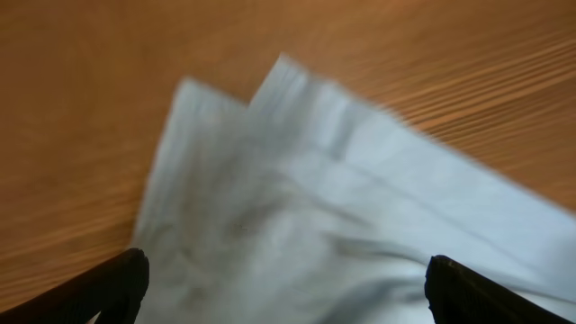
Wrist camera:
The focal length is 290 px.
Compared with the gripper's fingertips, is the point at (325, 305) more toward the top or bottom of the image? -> bottom
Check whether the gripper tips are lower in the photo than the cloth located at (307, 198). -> yes
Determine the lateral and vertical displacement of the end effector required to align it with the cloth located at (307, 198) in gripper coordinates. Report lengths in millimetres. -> right 12 mm and down 32 mm
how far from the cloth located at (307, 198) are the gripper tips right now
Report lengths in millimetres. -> 96 mm
